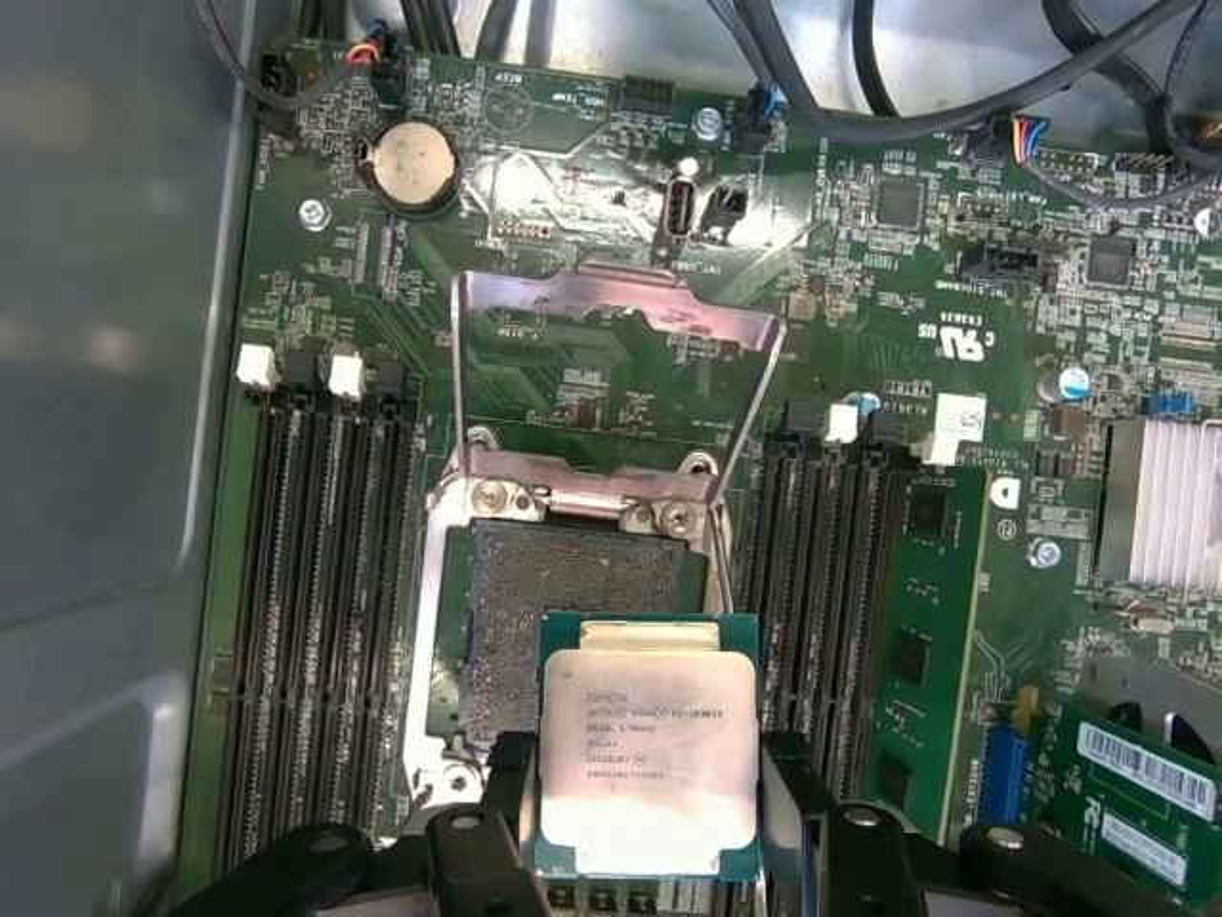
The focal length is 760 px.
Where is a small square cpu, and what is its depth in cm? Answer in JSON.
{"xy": [646, 726], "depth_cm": 15.1}
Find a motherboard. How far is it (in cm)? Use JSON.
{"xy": [604, 344], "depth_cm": 19.1}
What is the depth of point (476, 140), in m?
0.19
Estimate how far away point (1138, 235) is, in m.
0.20
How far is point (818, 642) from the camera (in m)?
0.19
